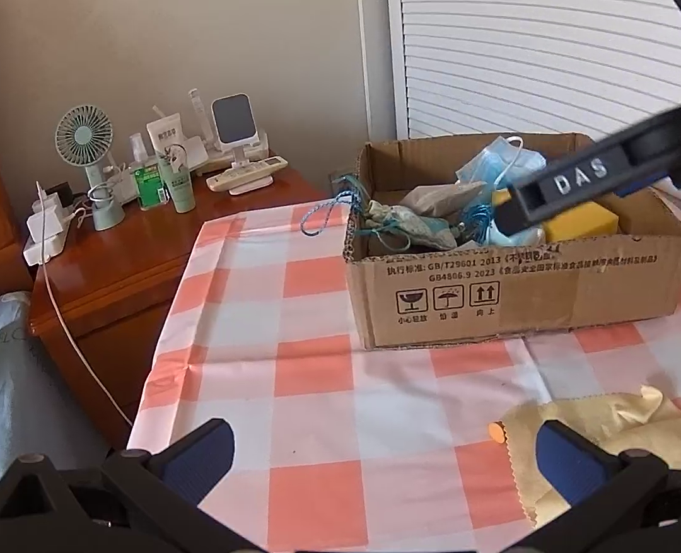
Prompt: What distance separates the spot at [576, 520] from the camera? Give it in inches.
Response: Close to 2.5 inches.

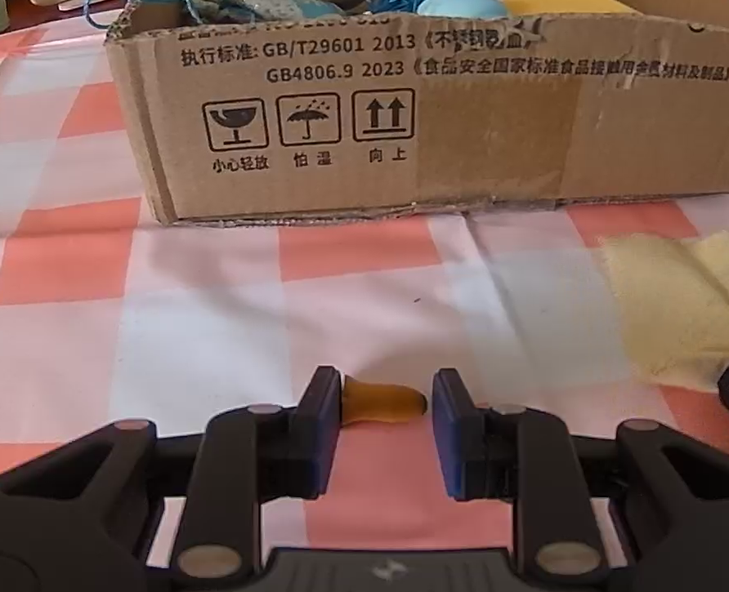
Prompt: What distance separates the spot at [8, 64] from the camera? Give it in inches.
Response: Close to 12.9 inches.

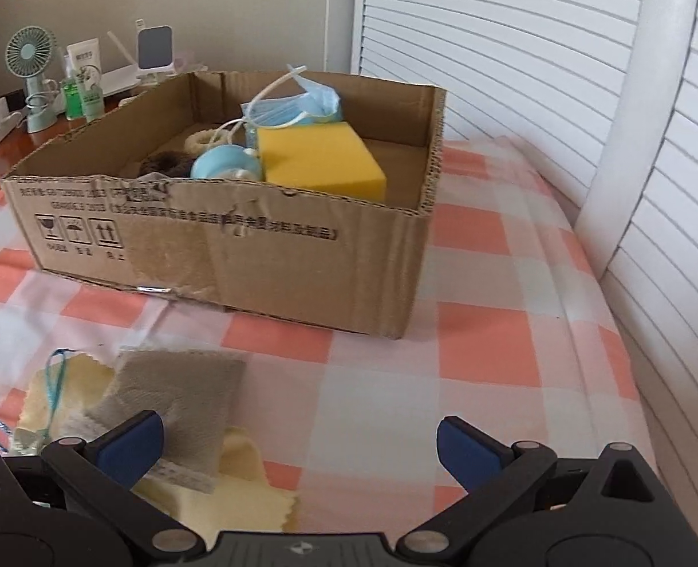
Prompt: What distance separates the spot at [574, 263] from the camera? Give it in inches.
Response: Close to 11.5 inches.

